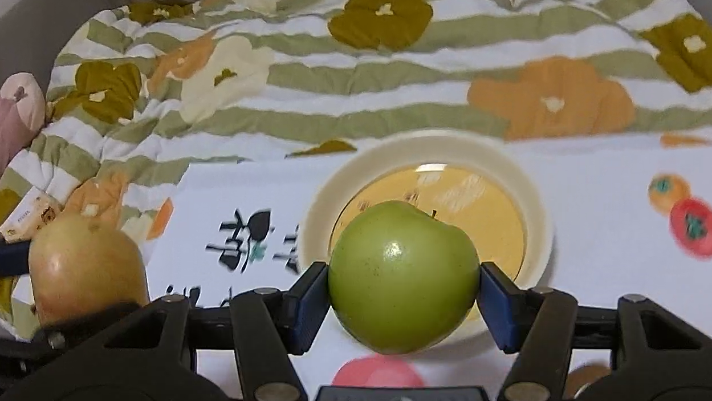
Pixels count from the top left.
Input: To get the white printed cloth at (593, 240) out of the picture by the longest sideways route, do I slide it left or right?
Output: Left
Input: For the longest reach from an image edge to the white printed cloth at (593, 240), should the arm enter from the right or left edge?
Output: Left
